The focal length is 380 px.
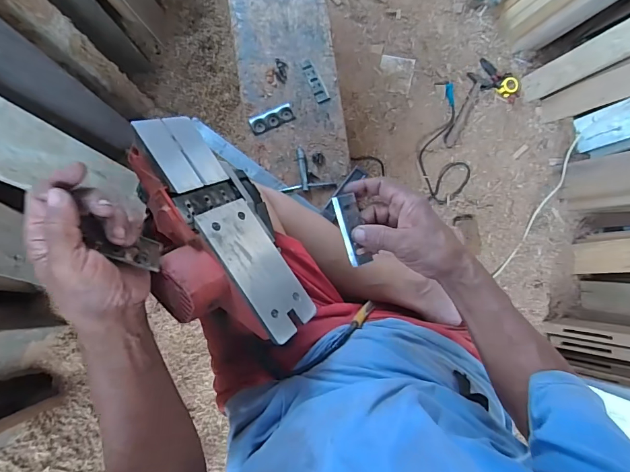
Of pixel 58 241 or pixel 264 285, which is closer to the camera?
pixel 58 241

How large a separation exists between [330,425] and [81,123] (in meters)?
0.84

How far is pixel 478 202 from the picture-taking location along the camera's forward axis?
1.30 meters

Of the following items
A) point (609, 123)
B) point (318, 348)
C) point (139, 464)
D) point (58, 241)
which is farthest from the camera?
point (609, 123)

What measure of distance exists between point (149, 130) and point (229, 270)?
0.18 meters

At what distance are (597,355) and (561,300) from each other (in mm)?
209

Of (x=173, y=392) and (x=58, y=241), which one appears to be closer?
(x=58, y=241)

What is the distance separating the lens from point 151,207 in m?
0.43

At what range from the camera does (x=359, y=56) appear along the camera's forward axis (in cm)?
137.6

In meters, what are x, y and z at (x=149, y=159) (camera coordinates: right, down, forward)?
(-0.177, -0.082, 0.420)

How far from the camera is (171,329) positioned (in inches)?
39.08

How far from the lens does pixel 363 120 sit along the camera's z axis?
53.59 inches

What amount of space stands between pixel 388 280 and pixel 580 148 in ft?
3.84

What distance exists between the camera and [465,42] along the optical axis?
1.35 meters

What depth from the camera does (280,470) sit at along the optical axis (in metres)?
0.36

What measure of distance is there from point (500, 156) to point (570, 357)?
2.343 ft

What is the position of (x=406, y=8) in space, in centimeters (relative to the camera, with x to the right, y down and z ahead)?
(33.1, -82.4, 137.2)

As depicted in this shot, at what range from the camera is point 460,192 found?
130.4 cm

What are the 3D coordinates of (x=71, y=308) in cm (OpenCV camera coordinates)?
(-19.3, 5.8, 31.5)

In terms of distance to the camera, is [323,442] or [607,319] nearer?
[323,442]

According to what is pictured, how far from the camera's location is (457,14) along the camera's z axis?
136.4 centimetres

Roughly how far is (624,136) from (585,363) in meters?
0.75

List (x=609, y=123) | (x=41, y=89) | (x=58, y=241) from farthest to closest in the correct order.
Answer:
(x=609, y=123) → (x=41, y=89) → (x=58, y=241)
